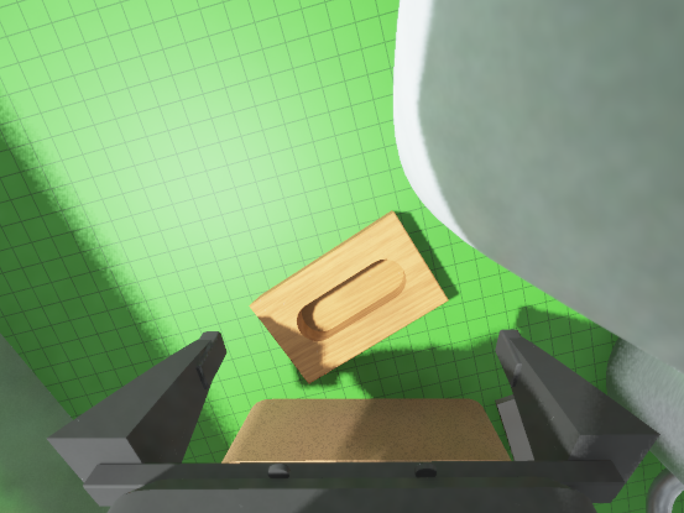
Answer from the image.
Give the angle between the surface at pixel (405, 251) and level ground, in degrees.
0 degrees
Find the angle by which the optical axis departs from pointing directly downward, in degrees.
11 degrees
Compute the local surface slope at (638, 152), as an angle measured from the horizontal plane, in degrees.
90 degrees
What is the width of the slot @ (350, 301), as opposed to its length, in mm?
19 mm
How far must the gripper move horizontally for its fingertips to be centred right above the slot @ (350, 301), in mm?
10 mm
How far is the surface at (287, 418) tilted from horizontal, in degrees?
90 degrees
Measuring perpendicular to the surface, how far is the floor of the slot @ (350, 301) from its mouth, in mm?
12 mm
